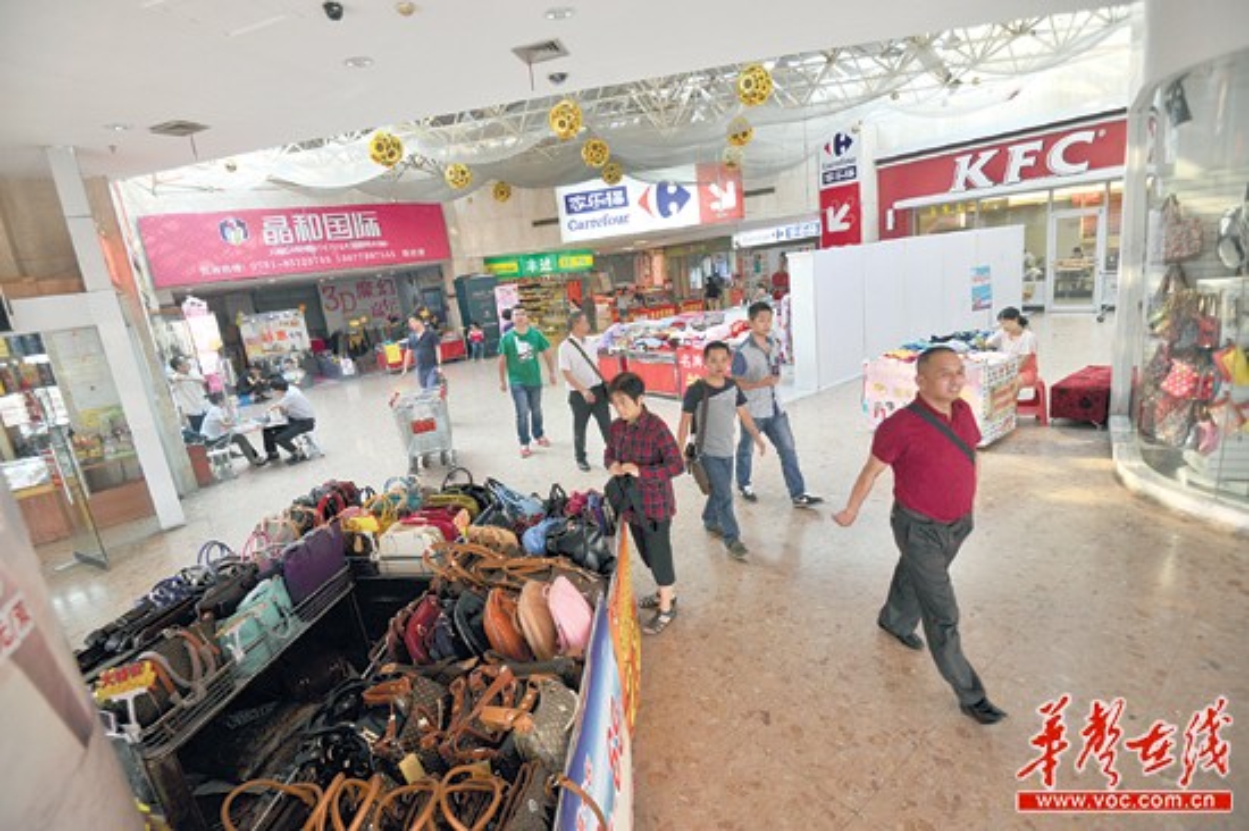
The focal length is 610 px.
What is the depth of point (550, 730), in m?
1.814
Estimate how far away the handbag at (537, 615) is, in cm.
235.8
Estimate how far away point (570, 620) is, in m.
2.387
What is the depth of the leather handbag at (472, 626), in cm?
243.2
